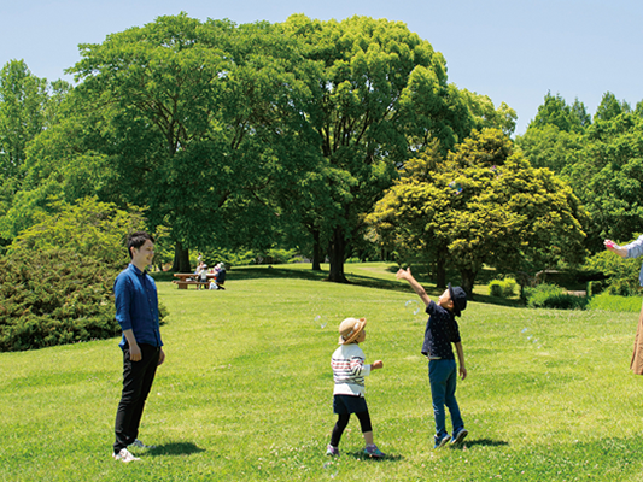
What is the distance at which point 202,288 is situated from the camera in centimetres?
2769

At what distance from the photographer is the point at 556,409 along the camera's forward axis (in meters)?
7.27

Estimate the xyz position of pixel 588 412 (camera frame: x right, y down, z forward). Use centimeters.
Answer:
(275, 177, 695)

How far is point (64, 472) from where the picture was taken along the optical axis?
5.87 m

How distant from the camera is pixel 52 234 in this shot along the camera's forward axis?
1026 inches

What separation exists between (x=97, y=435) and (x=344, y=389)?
113 inches

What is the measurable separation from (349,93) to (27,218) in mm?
18622

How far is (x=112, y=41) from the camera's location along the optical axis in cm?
3496

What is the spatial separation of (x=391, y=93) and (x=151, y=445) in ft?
111

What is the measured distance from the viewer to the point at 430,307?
573 cm

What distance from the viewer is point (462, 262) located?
3026 centimetres

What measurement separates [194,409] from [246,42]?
31.4 meters

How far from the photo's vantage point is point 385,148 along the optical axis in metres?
40.1

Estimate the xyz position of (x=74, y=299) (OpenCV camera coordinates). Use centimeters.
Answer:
(-531, 127, 1573)

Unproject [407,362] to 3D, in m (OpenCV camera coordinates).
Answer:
(1.37, 1.93, 11.00)

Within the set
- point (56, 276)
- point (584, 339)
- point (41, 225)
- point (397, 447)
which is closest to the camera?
point (397, 447)

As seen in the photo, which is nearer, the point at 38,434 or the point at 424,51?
the point at 38,434

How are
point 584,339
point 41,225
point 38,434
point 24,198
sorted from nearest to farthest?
point 38,434, point 584,339, point 41,225, point 24,198

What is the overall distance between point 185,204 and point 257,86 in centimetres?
686

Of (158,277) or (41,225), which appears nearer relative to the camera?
(41,225)

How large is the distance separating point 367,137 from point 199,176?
10905 mm

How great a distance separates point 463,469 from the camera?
5356mm

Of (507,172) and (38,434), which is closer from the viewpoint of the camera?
(38,434)
